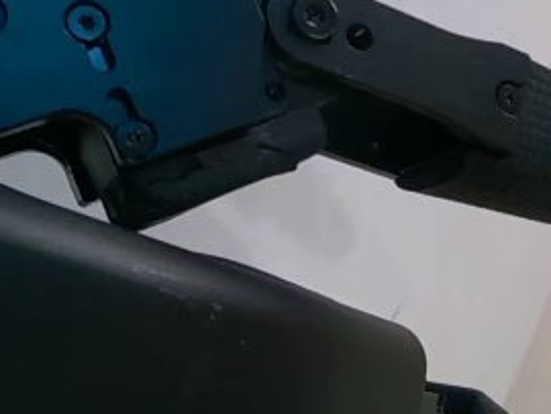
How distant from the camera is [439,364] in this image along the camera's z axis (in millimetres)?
487

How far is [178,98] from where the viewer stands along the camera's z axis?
3.18 inches

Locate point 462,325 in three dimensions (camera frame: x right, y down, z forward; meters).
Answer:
(0.117, 0.074, 0.501)

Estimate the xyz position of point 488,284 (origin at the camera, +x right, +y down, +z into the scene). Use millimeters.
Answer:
(140, 51, 521)

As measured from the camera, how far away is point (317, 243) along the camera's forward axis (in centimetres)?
36.9

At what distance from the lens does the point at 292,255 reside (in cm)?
35.7

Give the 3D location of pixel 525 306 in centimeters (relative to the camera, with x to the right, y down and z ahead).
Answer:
(18.2, 7.3, 57.6)

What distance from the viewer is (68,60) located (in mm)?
77

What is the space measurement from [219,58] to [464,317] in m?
0.45

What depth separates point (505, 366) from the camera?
0.57 meters

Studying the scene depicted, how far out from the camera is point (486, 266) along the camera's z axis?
51.3 cm

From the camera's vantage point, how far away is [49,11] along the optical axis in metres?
0.08

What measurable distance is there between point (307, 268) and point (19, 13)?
0.973ft

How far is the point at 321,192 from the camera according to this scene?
1.194ft
